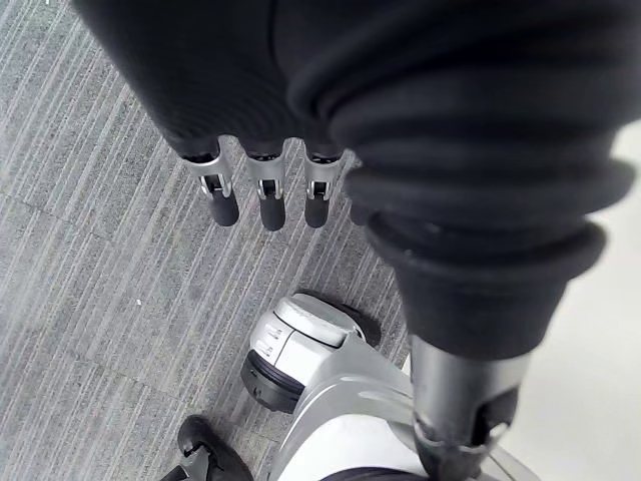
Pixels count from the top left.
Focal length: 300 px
### Point to the floor, then give the depth in millimeters. (Use "skip" if it's out of view.)
(89,282), 564 mm

### Pick the farther one: the spot at pixel (473,418) or the spot at pixel (32,153).
spot at pixel (32,153)

### Quick check: how far is the spot at pixel (210,118) from the spot at pixel (91,336)? [millimeters] Number only.
659

